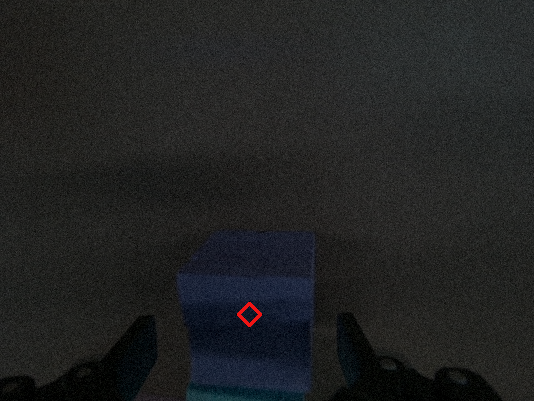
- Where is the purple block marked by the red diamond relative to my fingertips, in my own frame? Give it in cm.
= 0.2 right, 1.4 up and 2.4 back
